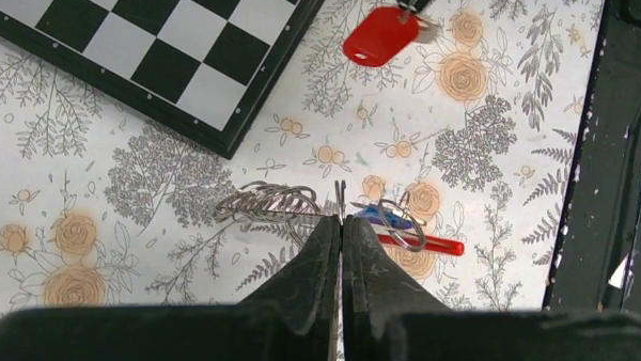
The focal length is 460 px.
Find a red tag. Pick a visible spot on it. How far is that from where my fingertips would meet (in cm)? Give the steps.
Where the fingertips would meet: at (347, 228), depth ≈ 14.9 cm
Red tag: at (385, 32), depth ≈ 19.1 cm
Forward = object depth - fingertip depth = 19.1 - 14.9 = 4.2 cm
Right of the fingertips ≈ 1.5 cm
Down from the fingertips ≈ -7.6 cm
Distance = √(forward² + right² + down²) = √(4.2² + 1.5² + (-7.6)²) = 8.8 cm
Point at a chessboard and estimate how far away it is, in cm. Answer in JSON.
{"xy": [161, 0], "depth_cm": 32.0}
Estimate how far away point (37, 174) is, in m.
0.314
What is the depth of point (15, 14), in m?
0.305
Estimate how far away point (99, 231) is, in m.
0.316
